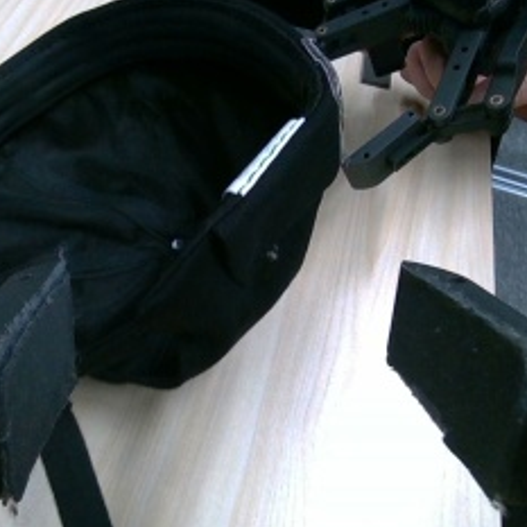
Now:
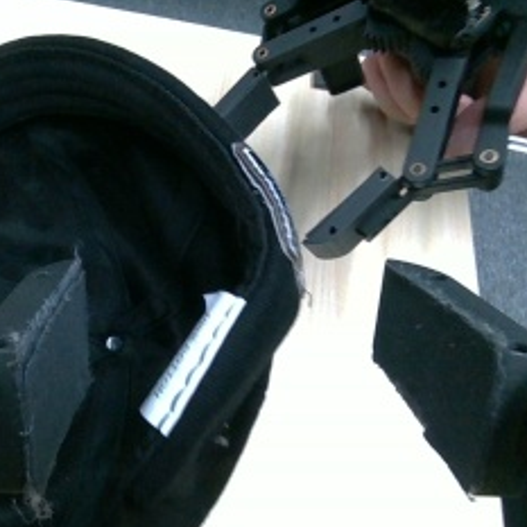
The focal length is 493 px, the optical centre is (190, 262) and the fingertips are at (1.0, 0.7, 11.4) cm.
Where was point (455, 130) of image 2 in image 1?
[474, 93]
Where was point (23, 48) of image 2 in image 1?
out of view
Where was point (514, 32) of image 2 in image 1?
[524, 9]
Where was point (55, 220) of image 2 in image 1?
[137, 153]
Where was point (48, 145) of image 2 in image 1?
[142, 89]
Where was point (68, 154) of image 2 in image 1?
[158, 98]
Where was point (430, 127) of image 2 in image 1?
[452, 80]
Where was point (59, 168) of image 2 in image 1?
[148, 108]
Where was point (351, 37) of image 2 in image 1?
[396, 20]
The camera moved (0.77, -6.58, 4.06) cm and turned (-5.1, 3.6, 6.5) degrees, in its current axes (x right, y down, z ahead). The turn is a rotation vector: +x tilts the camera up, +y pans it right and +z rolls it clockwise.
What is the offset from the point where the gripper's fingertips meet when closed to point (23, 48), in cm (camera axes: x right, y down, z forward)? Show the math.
Match in image 1: out of view, so can't triangulate
Depth ≈ 18.0 cm
Right of the camera = (x - centre x) * depth / focal length = (23 - 190) * 18.0 / 493 = -6.1 cm
Down from the camera = (y - centre y) * depth / focal length = (48 - 262) * 18.0 / 493 = -7.8 cm
Offset = (right, down, depth) - fingertips = (-6.1, -7.8, 18.0) - (1.0, 0.7, 11.4) = (-7.1, -8.5, 6.6) cm
Between the fingers? no
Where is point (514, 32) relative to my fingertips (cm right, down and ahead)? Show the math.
Match in image 1: (524, 9)
Lens distortion: small
Without the rotation = (524, 9) rotated by (5.1, -3.6, -6.5) degrees = (464, -74)
Disparity in y = -74 - 32 = -106 px
Pixels from centre = -74 - 262 = -336 px
Depth = (focal length * move down - pixels from centre * move ahead) / disparity = (493 * (-6.58) - (-336) * 4.06) / (-106) = (-3243.94 - (-1364.16)) / (-106) = -1879.78 / (-106) = 17.7 cm
Right of the camera ≈ 11.8 cm
Down from the camera ≈ -8.4 cm
Offset = (right, down, depth) - fingertips = (11.8, -8.4, 17.7) - (1.0, 0.7, 11.4) = (10.8, -9.1, 6.3) cm
Between the fingers? no
